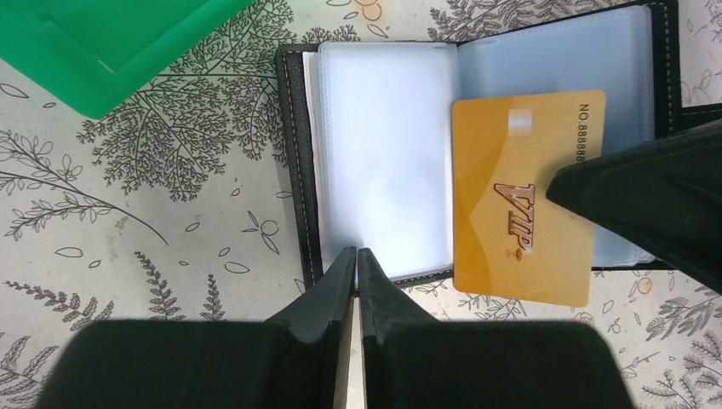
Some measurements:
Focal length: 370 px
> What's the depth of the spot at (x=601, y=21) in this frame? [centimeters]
13.3 centimeters.
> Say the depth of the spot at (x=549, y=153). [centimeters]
13.7 centimeters.
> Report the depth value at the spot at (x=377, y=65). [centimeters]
14.1 centimeters.
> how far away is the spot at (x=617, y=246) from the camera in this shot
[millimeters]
142 millimeters.
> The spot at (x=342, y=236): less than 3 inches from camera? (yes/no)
No.
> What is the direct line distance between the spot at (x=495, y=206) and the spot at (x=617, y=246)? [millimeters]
48 millimeters.
